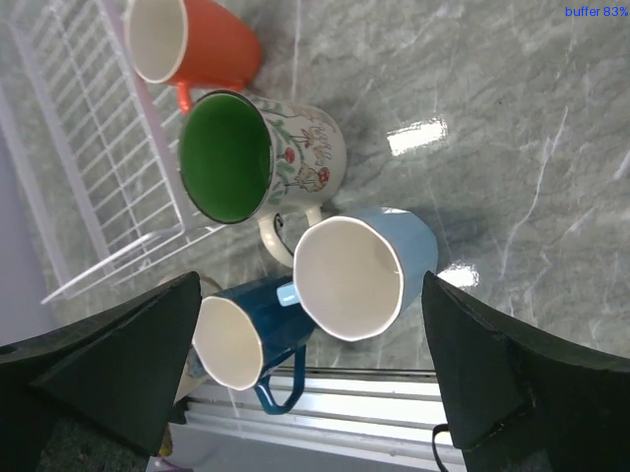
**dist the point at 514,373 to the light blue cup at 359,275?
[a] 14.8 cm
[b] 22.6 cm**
[b]

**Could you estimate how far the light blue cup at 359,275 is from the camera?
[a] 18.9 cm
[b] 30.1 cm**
[b]

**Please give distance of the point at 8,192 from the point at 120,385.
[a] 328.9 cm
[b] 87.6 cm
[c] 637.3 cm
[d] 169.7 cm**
[b]

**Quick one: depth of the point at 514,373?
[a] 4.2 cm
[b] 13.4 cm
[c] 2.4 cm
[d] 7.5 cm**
[d]

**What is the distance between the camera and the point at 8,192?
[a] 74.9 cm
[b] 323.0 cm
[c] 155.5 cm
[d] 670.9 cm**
[a]

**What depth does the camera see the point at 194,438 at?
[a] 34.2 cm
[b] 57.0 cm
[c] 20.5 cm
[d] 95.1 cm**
[b]

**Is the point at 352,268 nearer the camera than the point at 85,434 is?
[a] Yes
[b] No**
[b]

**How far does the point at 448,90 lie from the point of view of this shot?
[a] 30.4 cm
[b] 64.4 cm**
[a]

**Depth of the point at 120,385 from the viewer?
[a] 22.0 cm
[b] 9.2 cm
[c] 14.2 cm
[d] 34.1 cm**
[b]

